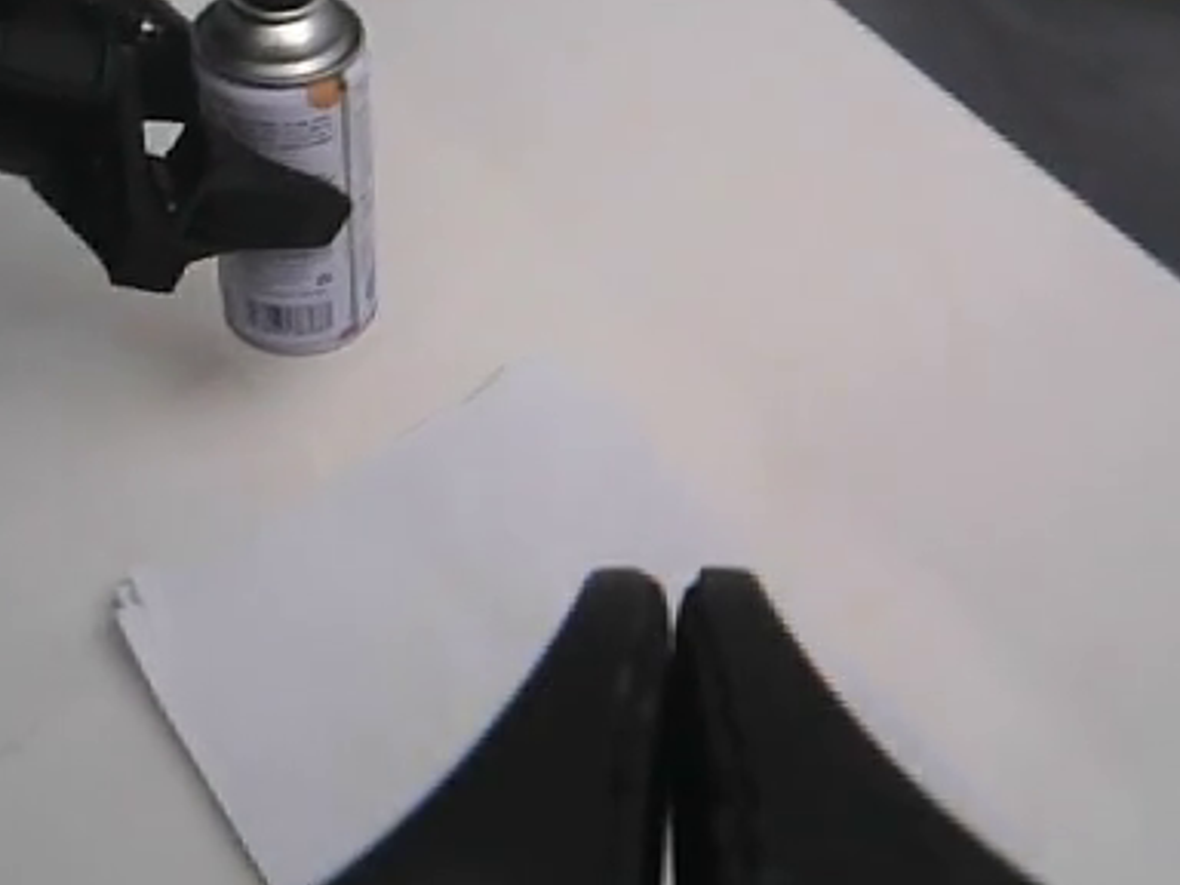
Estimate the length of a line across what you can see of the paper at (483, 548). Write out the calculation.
Real size ≈ 23.1 cm
Edges: (191, 753), (642, 438)
Apparent size = √((642 - 191)² + (753 - 438)²) = 550 px
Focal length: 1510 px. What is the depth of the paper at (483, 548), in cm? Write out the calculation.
Depth = focal length · real size / apparent size = 1510 · 23.1 / 550 = 63.4 cm
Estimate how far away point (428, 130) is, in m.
0.818
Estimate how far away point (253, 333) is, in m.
0.668
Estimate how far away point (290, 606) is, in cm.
62.5
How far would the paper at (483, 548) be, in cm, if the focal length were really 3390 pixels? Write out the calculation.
Depth = focal length · real size / apparent size = 3390 · 23.1 / 550 = 142.4 cm
